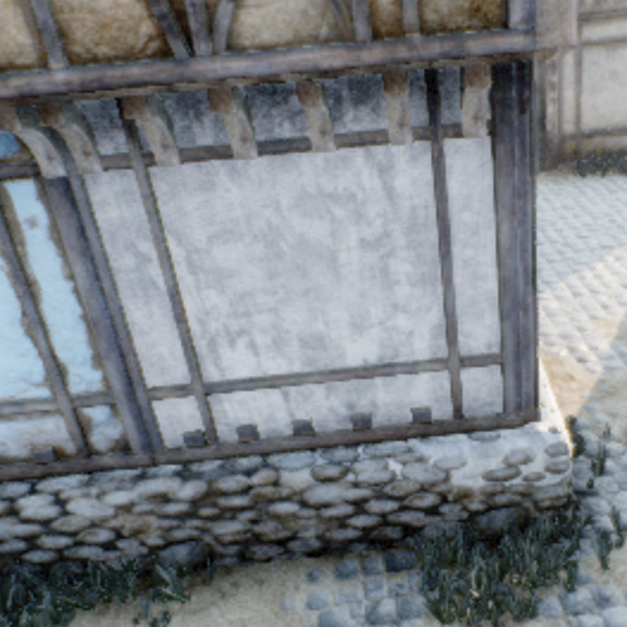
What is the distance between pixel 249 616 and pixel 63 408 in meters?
2.16

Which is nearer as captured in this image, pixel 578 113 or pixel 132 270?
pixel 132 270

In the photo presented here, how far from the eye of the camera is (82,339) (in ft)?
19.8

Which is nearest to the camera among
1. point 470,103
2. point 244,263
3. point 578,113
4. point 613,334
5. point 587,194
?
point 470,103

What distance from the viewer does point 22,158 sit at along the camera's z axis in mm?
5441

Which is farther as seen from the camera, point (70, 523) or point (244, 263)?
point (70, 523)

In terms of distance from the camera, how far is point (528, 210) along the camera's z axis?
527 centimetres

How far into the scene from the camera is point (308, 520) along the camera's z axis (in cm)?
639

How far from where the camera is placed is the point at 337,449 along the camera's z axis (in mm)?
6210

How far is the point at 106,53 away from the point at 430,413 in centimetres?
340

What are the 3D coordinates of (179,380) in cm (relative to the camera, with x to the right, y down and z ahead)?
(-96, 52, 612)

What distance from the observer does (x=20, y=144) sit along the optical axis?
5399 mm

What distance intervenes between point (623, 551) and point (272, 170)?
410 centimetres

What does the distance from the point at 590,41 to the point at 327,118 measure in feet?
36.9

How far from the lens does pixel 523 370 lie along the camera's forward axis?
5846 mm

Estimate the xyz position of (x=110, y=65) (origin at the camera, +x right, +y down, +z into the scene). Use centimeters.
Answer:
(-106, -135, 448)

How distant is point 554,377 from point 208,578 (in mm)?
4320

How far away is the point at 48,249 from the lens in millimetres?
5718

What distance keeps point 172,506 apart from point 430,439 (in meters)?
2.15

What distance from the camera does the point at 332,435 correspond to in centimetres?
619

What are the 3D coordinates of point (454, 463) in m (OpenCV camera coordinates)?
(1.17, 1.22, 6.04)

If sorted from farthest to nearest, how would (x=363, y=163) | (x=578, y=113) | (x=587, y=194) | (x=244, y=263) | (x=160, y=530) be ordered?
(x=578, y=113)
(x=587, y=194)
(x=160, y=530)
(x=244, y=263)
(x=363, y=163)

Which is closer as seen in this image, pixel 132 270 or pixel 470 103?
pixel 470 103
